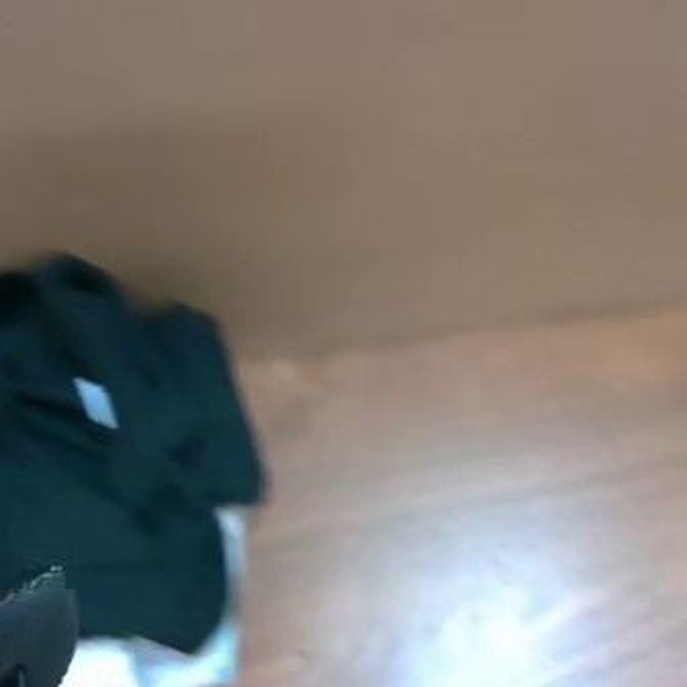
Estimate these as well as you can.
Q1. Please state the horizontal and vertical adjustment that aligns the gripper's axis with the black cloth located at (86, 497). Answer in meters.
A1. left: 0.17 meters; down: 0.16 meters

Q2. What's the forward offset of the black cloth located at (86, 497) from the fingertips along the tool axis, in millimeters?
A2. ~235 millimeters

